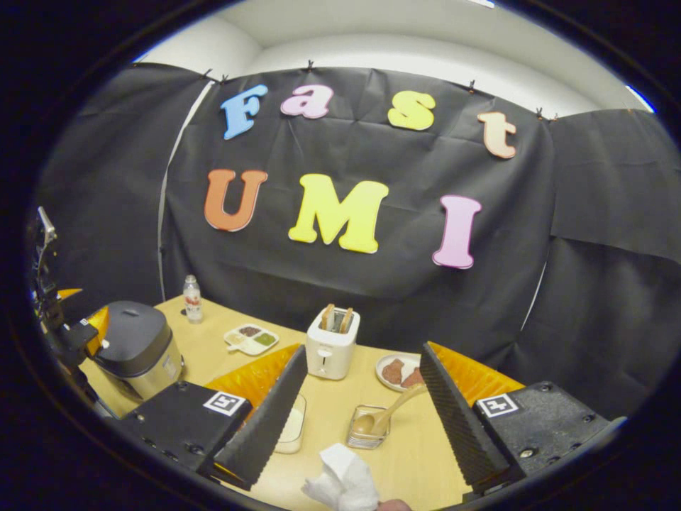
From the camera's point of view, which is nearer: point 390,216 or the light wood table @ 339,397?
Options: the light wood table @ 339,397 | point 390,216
the light wood table @ 339,397
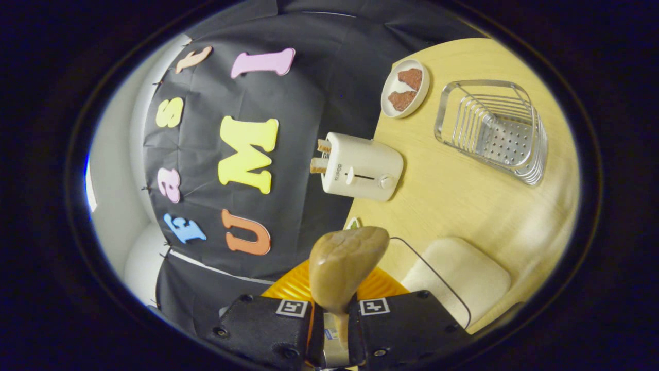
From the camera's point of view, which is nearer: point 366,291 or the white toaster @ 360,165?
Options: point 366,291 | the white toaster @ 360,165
point 366,291
